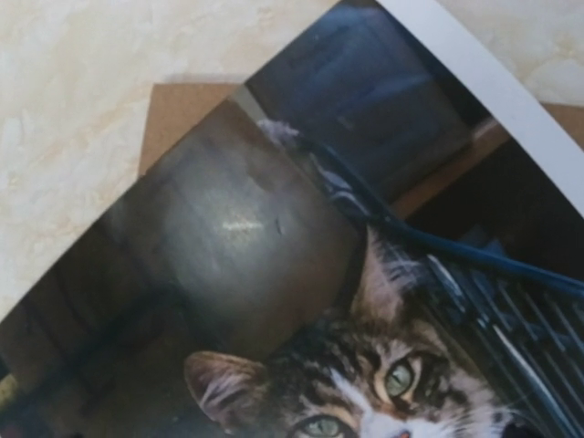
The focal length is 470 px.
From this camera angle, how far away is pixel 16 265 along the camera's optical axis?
212 millimetres

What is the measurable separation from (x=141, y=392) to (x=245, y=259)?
0.239 ft

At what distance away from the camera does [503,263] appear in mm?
155

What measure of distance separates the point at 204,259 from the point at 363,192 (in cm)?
6.7

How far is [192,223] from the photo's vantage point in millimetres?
184

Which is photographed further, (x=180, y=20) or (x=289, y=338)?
(x=180, y=20)

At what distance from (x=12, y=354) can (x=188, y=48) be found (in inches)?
6.59

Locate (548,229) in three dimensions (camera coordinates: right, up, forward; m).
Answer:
(0.093, -0.004, 0.152)

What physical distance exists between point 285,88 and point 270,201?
1.78 inches

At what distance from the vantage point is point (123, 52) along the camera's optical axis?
0.681ft

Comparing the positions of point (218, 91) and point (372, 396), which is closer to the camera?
point (372, 396)

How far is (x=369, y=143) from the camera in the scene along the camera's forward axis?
0.17 meters

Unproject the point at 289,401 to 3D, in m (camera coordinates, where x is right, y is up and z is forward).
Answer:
(0.001, -0.069, 0.169)

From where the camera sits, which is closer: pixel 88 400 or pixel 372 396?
pixel 372 396

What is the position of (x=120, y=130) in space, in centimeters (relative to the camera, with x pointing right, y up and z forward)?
(-7.6, 4.0, 20.3)

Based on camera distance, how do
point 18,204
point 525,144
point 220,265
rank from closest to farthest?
point 525,144 < point 220,265 < point 18,204

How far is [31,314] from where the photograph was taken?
200 millimetres

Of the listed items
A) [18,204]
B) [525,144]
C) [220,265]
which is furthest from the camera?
[18,204]

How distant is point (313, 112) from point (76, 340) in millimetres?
142

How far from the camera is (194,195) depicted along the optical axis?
0.605ft

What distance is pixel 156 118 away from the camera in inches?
7.60

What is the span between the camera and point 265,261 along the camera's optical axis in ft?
0.58

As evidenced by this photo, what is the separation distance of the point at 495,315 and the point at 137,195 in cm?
14.8
